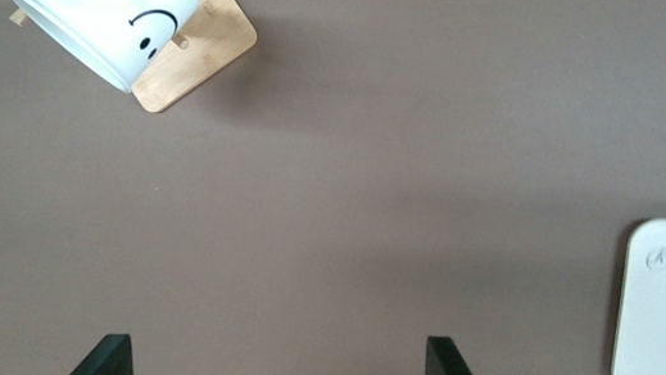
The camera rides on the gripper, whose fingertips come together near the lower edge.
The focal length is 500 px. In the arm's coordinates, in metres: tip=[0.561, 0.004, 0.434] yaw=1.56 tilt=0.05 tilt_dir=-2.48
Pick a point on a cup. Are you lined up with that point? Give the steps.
Cup: pixel (114, 28)
Going straight down, the gripper lands at: (315, 209)
Gap right in the image ≈ -0.113 m
Gap up in the image ≈ 0.149 m
Image right, in the arm's axes = (cos(yaw), sin(yaw)) = (cos(1.56), sin(1.56)) = (0.011, 1.000)
Image up, in the arm's axes = (-sin(yaw), cos(yaw)) = (-1.000, 0.011)
Move = gap right × image right + gap up × image up = -0.113 × (0.011, 1.000) + 0.149 × (-1.000, 0.011) = (-0.150, -0.111) m
Goal = tip + move = (0.561, 0.004) + (-0.150, -0.111) = (0.411, -0.107) m
Length of the move = √((-0.150)² + (-0.111)²) = 0.187 m
Lined up (within 0.02 m)? 0.187 ≥ 0.02, so no
